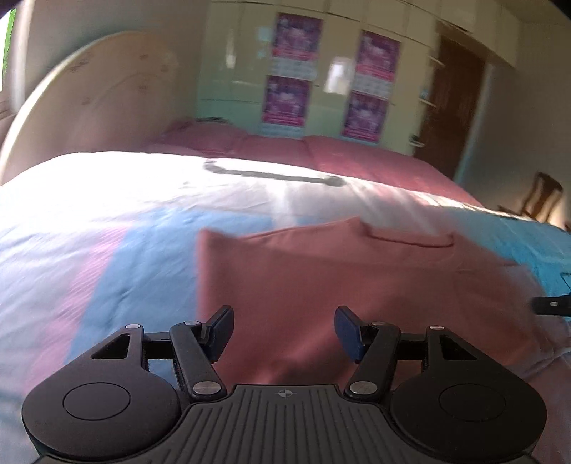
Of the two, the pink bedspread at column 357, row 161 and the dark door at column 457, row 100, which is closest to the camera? pink bedspread
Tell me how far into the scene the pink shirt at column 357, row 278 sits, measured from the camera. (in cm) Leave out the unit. 24.2
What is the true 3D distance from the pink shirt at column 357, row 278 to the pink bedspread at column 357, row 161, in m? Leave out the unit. 1.394
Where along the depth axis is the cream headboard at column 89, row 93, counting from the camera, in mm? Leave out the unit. 659
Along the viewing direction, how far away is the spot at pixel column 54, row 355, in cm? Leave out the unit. 13.4
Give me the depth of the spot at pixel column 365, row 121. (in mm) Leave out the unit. 2338
